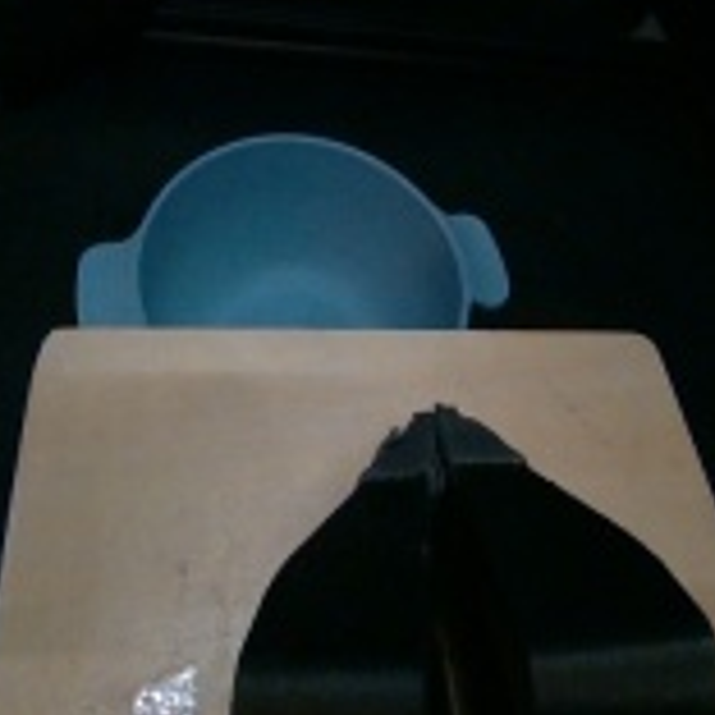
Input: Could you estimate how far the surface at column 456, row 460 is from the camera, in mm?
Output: Roughly 114mm from the viewpoint.
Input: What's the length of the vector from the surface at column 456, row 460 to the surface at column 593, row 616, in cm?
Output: Looks like 4.0cm.
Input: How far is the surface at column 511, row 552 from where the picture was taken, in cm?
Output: Somewhere near 9.0cm.
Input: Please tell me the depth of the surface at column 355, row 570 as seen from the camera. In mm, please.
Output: 87mm from the camera.
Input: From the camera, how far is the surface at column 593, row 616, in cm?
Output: Maybe 7.6cm.
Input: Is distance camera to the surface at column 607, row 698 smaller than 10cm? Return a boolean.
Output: true
